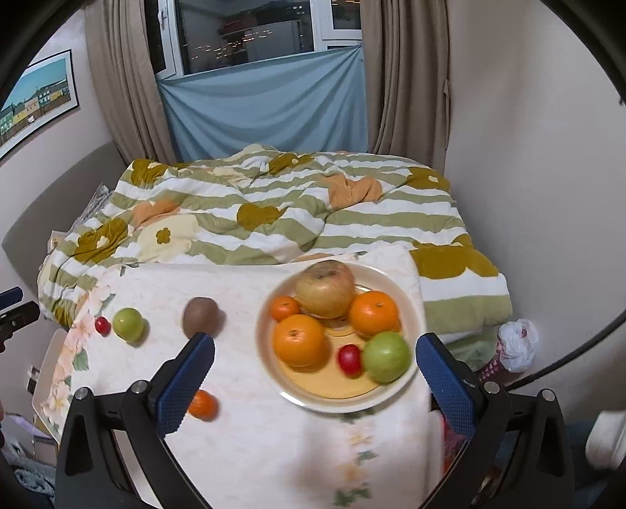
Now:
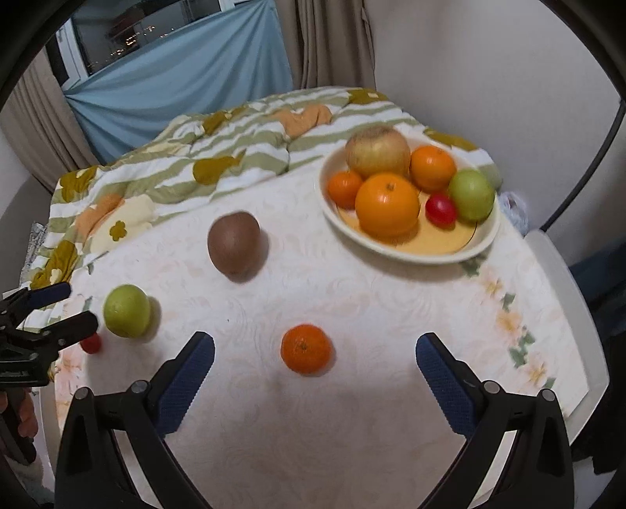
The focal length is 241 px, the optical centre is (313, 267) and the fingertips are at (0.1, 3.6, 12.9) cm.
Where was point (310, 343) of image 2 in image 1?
[198, 402]
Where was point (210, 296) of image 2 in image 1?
[175, 342]
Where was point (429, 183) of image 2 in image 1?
[360, 329]
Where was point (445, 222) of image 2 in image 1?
[348, 371]
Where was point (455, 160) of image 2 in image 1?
[401, 312]
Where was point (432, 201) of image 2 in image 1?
[344, 350]
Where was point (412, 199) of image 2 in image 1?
[316, 346]
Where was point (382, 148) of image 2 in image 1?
[316, 292]
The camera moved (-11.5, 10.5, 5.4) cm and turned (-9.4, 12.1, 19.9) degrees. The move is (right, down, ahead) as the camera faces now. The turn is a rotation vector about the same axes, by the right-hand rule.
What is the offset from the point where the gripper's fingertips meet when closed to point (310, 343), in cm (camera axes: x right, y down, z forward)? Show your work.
Same point in image 1: (198, 402)
Lens distortion: too large to triangulate
Depth by eye ≈ 15.2 cm
Right of the camera ≈ -0.2 cm
Down from the camera ≈ 5.0 cm
From the fingertips = (right, down, depth) − fingertips = (-0.2, 5.0, 15.2) − (0.1, 3.6, 12.9) = (-0.3, 1.4, 2.3) cm
Is that point where the fingertips would close? no
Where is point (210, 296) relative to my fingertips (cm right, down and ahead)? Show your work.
Same point in image 1: (175, 342)
Lens distortion: too large to triangulate
Depth by eye ≈ 21.3 cm
Right of the camera ≈ -9.8 cm
Down from the camera ≈ 2.8 cm
From the fingertips = (right, down, depth) − fingertips = (-9.8, 2.8, 21.3) − (0.1, 3.6, 12.9) = (-9.9, -0.8, 8.4) cm
Is that point where the fingertips would close? no
